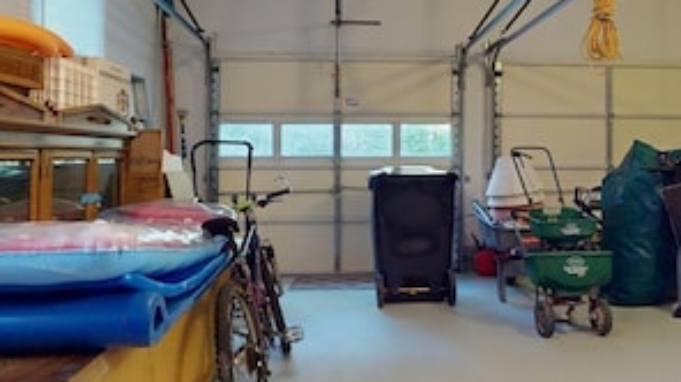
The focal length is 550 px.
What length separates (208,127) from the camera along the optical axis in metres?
5.81

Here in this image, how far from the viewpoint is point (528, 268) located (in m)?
3.80

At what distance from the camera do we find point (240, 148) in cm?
586

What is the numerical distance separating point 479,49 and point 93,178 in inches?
175

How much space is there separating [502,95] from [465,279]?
6.51 ft

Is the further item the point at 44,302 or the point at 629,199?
the point at 629,199

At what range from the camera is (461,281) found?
536 centimetres

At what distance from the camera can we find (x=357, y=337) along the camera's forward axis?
147 inches

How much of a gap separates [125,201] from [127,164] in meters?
0.18

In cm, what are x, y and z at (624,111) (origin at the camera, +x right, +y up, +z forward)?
(315, 89, 580)

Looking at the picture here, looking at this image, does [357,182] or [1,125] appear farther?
[357,182]

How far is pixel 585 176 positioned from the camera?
5.87m

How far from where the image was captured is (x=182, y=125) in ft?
18.2

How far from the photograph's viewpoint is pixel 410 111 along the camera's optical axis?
228 inches

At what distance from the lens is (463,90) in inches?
227

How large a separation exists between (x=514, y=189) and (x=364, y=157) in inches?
67.1

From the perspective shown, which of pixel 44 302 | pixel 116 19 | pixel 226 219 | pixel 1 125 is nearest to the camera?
pixel 44 302

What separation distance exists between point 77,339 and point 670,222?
4.19 m

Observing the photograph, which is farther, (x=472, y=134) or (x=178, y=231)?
(x=472, y=134)

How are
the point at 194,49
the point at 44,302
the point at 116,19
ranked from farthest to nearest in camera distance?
1. the point at 194,49
2. the point at 116,19
3. the point at 44,302

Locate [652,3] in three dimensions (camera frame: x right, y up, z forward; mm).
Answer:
(3509, 2111, 5754)

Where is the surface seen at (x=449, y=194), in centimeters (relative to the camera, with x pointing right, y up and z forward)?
(90, -1, 441)

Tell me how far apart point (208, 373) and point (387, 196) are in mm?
2153
